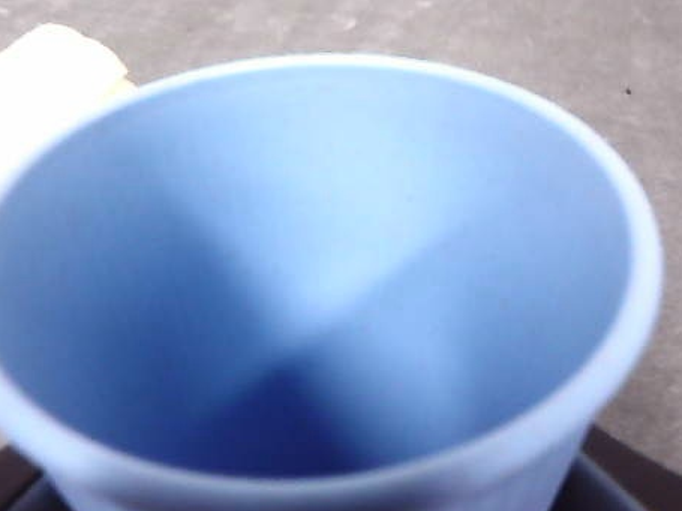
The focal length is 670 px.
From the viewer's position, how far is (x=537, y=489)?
66 mm

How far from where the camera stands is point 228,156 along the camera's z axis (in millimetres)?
107

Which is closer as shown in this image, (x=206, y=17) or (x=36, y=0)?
(x=206, y=17)

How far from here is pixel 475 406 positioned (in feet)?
0.369

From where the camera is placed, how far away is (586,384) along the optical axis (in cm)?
5.8

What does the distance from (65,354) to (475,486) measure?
59 mm

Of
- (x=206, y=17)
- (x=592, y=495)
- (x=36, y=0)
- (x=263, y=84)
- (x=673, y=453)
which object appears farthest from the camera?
(x=36, y=0)

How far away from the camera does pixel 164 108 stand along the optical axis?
9.9 cm

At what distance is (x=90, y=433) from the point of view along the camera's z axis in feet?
0.304

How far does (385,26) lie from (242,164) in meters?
0.272

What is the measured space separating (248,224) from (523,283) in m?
0.046

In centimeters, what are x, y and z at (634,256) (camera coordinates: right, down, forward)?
(2.9, 0.0, 6.8)

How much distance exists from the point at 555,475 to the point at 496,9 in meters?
0.333

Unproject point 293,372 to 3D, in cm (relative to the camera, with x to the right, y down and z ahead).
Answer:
(-0.9, 2.2, 12.9)

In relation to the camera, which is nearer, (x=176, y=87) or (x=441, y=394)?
(x=176, y=87)

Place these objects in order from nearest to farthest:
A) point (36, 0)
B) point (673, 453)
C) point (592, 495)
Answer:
point (592, 495) → point (673, 453) → point (36, 0)

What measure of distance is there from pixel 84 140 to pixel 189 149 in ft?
0.055

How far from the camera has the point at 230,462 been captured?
93mm

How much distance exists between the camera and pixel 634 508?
0.072 metres

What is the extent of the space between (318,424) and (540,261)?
0.062 meters

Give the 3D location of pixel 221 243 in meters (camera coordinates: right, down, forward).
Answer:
(-0.020, -0.002, 0.114)

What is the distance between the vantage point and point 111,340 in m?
0.100

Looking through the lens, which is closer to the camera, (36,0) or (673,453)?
(673,453)
